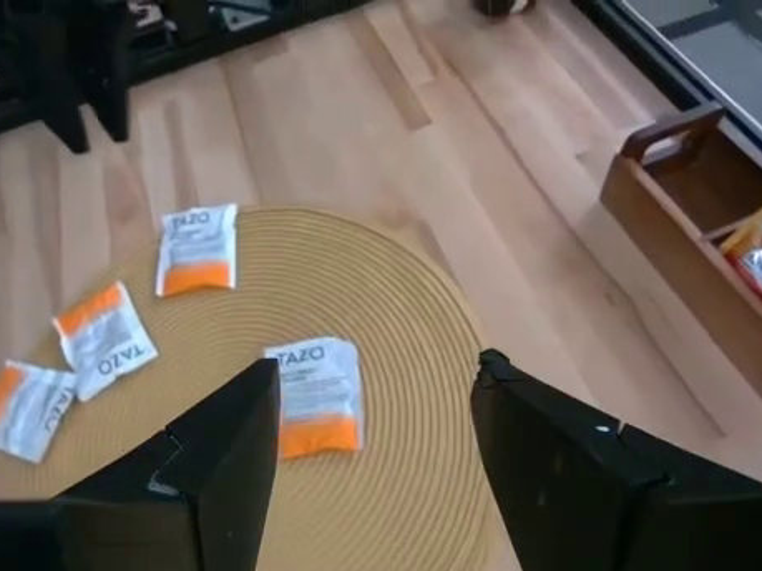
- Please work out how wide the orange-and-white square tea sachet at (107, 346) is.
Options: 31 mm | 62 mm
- 62 mm
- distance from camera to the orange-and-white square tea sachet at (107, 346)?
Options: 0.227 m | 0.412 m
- 0.412 m
